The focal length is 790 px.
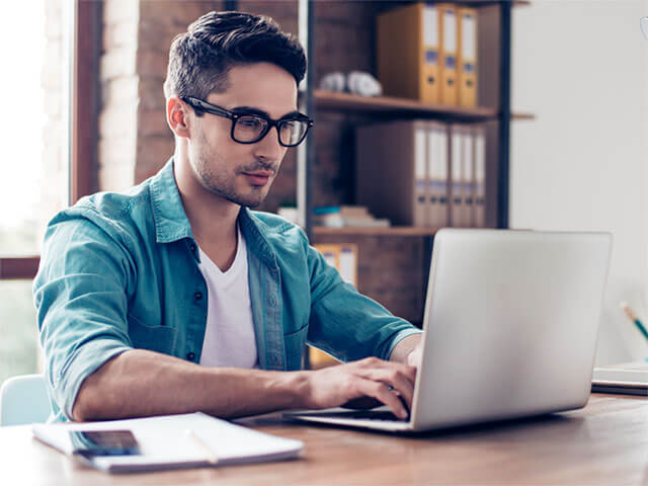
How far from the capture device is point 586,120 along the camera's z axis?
12.8 feet

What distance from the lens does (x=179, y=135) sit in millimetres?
1536

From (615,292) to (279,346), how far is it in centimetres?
281

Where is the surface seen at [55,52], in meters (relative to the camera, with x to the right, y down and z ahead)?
(-0.94, -0.67, 2.77)

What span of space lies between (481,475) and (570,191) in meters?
3.28

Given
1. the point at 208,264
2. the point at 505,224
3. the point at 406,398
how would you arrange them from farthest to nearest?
1. the point at 505,224
2. the point at 208,264
3. the point at 406,398

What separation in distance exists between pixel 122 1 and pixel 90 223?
170cm

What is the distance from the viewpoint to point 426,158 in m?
3.14

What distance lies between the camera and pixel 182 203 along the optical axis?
1511 millimetres

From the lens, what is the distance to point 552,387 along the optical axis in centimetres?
108

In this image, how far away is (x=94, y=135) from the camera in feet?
9.23

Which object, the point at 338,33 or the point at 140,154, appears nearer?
the point at 140,154

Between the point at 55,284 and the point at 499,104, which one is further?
the point at 499,104

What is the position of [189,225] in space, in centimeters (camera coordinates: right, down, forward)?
(-24, -3, 143)

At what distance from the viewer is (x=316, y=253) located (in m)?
1.70

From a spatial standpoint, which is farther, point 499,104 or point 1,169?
point 499,104

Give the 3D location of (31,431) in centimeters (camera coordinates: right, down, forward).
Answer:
(-36, 23, 98)

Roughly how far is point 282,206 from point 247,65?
149cm

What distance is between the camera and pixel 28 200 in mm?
2715

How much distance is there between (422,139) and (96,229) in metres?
2.01

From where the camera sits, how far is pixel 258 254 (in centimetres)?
154

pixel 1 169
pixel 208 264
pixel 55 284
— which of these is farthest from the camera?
pixel 1 169

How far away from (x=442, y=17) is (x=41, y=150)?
5.36ft
